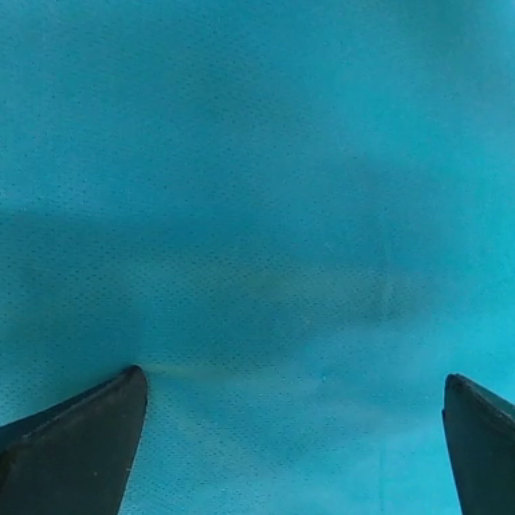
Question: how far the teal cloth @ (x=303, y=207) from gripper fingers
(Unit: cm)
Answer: 5.1 cm

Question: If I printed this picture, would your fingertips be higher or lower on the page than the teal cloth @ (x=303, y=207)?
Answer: lower

